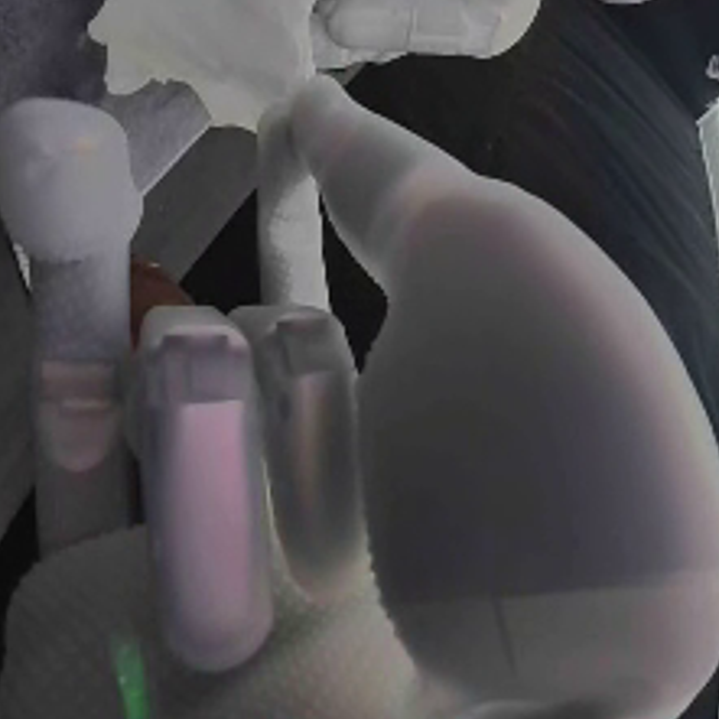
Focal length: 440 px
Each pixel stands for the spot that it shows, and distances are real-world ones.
how far apart the spot at pixel 684,47 and the spot at pixel 463,99
Reply in plain English.
Answer: The direct distance between the spot at pixel 684,47 and the spot at pixel 463,99 works out to 1.80 meters.
Estimate how far the spot at pixel 710,187 lies from the spot at pixel 522,73 in the physical scene. Reply in plain English.
Answer: The distance from the spot at pixel 522,73 to the spot at pixel 710,187 is 1.35 meters.
Which is closer to the camera if you compare the spot at pixel 710,187 and the spot at pixel 522,73? Reply in plain English.
Answer: Between the spot at pixel 710,187 and the spot at pixel 522,73, the lens is nearest to the spot at pixel 522,73.
Let me know how far beyond the spot at pixel 60,11 the spot at pixel 463,99 sits along the viewing direction. Reply in plain English.
Answer: How much farther the spot at pixel 463,99 is than the spot at pixel 60,11 from the camera: 1.15 meters.
How far apart are the spot at pixel 707,144 and the spot at pixel 60,11 in real space, point to point? Reply in plain English.
Answer: A straight line from the spot at pixel 707,144 to the spot at pixel 60,11 would be 2.89 meters long.
Can you tell how far the spot at pixel 681,60 is from the camera? Reply in plain English.
Answer: Along the camera's viewing axis, the spot at pixel 681,60 is 1.85 meters out.
Tell me the distance between the camera and the spot at pixel 684,47. Reply in plain English.
Answer: From the viewpoint of this photo, the spot at pixel 684,47 is 1.80 meters away.
